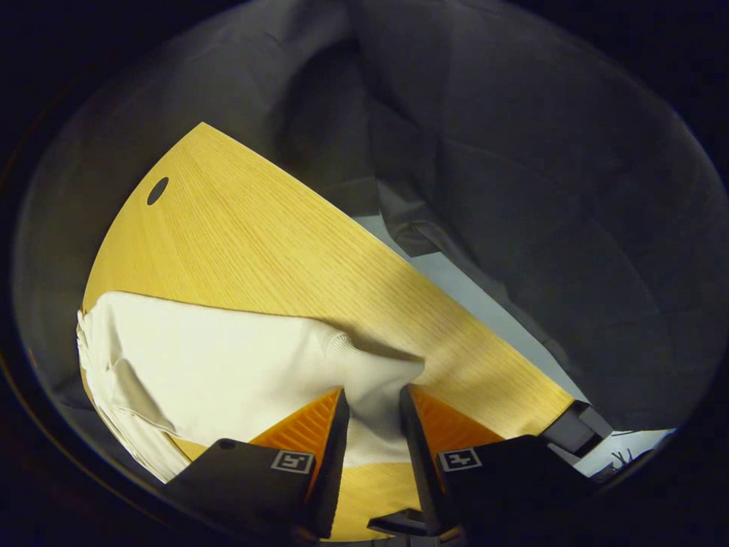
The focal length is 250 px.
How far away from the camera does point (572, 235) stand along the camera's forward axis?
32.7 centimetres

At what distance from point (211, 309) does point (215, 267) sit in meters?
0.041

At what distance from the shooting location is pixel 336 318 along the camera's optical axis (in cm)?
15.1

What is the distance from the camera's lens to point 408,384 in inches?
5.23

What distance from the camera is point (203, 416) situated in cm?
15.1

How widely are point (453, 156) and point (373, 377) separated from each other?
0.470 meters

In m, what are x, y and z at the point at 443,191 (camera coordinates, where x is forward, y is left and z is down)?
(0.580, -0.203, -0.242)

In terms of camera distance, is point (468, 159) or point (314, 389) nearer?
point (314, 389)

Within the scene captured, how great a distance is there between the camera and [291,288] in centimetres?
16.4

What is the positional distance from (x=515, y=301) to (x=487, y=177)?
52.5cm

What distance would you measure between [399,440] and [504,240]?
1.834ft

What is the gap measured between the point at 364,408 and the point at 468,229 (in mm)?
619

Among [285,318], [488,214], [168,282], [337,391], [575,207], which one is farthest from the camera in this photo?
[488,214]

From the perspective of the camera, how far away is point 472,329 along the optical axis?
0.132 meters

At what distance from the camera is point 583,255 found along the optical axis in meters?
0.332

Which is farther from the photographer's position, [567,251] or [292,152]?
[292,152]

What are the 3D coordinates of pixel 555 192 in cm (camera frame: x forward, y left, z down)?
(28.8, -30.8, -15.4)

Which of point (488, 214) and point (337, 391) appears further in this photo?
point (488, 214)

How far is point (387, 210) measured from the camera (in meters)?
0.939

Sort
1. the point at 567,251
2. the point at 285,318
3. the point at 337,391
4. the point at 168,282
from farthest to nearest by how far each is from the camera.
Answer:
the point at 567,251
the point at 168,282
the point at 285,318
the point at 337,391

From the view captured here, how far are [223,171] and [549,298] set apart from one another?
763mm

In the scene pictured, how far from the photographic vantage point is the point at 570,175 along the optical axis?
23.7cm

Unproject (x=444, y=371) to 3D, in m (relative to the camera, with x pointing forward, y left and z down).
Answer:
(0.129, -0.047, 0.066)
